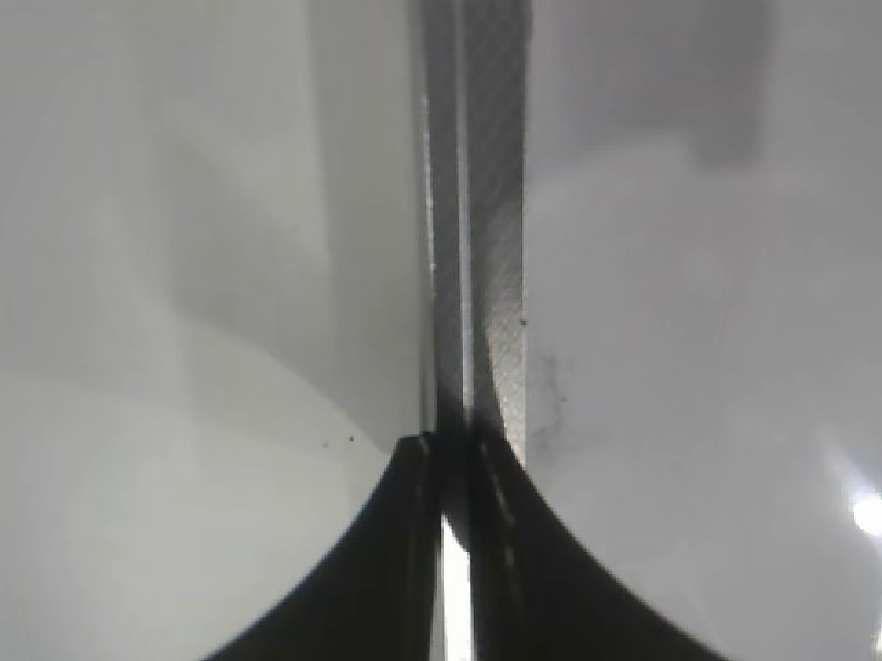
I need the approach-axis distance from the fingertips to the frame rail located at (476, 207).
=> 0.009 metres in the pointing direction.
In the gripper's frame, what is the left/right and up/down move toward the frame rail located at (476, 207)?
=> You'd move 0.003 metres to the right and 0.052 metres up.
